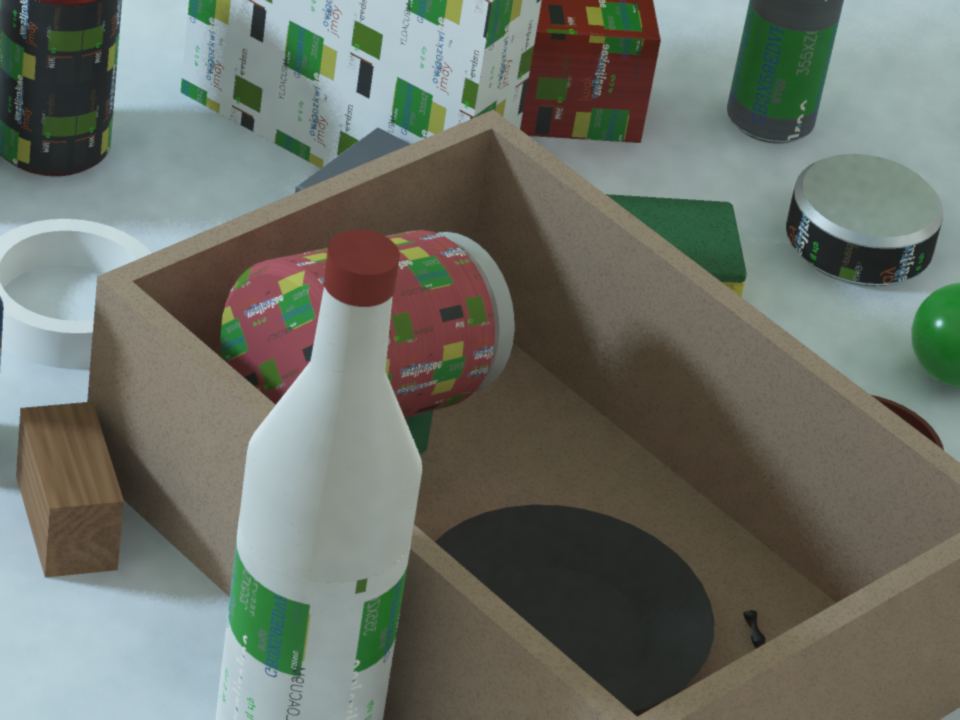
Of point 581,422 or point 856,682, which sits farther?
point 581,422

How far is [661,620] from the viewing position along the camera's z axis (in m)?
1.751

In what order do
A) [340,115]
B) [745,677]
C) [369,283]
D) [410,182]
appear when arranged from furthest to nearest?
1. [340,115]
2. [410,182]
3. [745,677]
4. [369,283]

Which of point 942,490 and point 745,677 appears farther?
point 942,490

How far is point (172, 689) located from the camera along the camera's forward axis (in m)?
1.687

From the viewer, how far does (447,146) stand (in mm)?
1846

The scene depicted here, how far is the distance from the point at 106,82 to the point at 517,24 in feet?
0.750

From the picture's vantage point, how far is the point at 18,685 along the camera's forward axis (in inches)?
65.99

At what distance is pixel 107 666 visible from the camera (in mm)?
1693

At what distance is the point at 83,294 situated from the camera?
6.250 ft

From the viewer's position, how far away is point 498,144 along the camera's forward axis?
1.864 metres

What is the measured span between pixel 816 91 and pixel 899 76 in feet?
0.354

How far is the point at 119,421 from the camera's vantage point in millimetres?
1760

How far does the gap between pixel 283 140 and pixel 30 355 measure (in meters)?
0.242

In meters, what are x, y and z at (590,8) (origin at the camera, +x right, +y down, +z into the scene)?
(0.063, -0.201, 2.046)

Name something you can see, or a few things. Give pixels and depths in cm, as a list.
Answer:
- bottle (326, 516): 151.5 cm

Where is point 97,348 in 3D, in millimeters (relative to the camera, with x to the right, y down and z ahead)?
(-187, -6, 1751)

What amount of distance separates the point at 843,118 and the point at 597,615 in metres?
0.484
